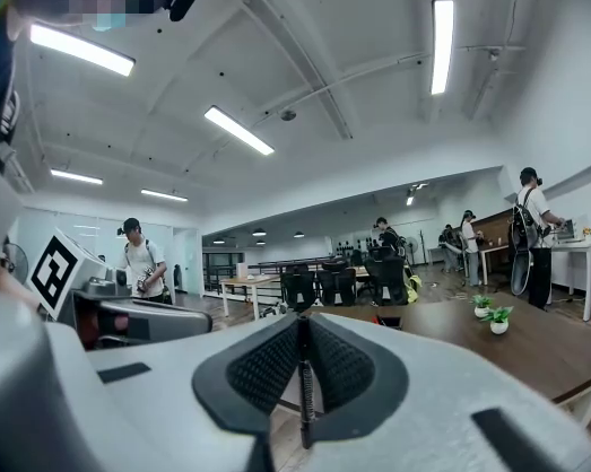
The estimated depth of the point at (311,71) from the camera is one hundred seventy-two centimetres.
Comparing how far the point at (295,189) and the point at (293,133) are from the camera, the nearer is the point at (293,133).
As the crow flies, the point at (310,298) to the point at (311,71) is three hundred twenty-nine centimetres.
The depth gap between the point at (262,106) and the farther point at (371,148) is forty-one centimetres.
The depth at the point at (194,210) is five hundred thirty-three centimetres.
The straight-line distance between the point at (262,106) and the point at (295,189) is one hundred eighty-four centimetres.
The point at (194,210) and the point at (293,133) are four hundred twenty centimetres apart.
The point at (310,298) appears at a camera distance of two hundred fifty-five centimetres.
